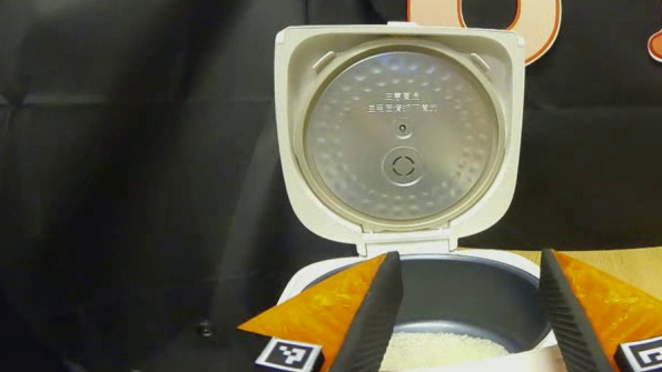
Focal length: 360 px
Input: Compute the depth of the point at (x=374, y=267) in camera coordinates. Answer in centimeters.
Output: It's roughly 15.5 cm from the lens.
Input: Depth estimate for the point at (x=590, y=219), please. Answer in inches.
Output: It's about 19.6 in away.
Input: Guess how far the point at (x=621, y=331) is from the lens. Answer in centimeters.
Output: Looks like 7.1 cm.
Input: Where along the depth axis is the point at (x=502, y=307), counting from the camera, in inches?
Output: Estimated at 11.3 in.
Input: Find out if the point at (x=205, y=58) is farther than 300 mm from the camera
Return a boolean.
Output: true
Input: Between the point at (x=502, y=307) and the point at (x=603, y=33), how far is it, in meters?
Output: Somewhere around 0.461 m.
